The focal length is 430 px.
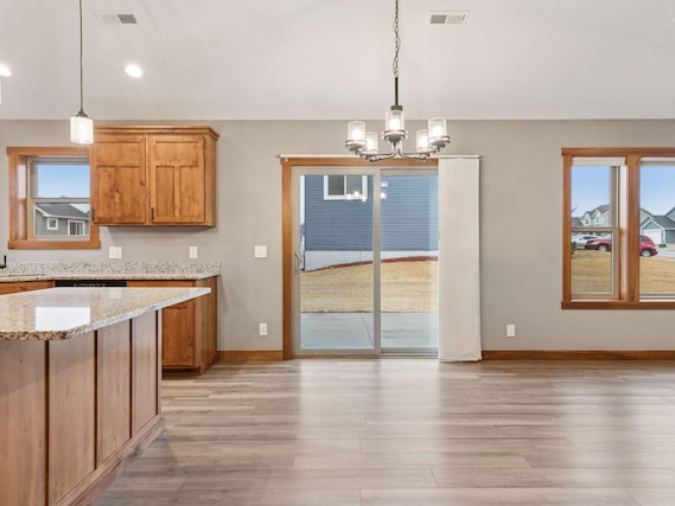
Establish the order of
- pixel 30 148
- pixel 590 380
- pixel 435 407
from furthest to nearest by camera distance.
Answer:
pixel 30 148
pixel 590 380
pixel 435 407

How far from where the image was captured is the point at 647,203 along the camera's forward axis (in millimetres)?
4691

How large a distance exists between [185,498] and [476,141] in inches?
158

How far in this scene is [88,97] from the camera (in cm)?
421

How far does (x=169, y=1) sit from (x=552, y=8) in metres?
2.85

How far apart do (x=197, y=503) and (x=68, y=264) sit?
136 inches

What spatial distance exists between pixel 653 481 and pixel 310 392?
7.22ft

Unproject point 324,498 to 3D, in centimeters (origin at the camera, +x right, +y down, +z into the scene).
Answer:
(-6, 113, 197)

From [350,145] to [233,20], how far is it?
5.05 feet

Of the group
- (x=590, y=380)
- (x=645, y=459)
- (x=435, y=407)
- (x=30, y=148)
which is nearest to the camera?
(x=645, y=459)

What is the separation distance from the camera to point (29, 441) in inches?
61.7

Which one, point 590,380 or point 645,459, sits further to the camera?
point 590,380

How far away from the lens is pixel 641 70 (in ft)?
12.6

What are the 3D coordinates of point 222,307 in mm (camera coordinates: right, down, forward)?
(-1197, 568, 4482)

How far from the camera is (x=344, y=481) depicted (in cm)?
212

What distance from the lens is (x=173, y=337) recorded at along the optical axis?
12.7ft

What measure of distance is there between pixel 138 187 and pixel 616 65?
4.51 metres

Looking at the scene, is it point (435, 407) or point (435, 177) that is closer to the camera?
point (435, 407)

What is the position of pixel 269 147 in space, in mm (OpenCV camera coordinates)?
(-706, -1102, 4497)

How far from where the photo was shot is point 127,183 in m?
4.14

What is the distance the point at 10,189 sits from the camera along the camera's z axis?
4.43 m

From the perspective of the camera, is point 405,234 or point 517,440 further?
point 405,234

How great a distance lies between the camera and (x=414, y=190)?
15.1 ft
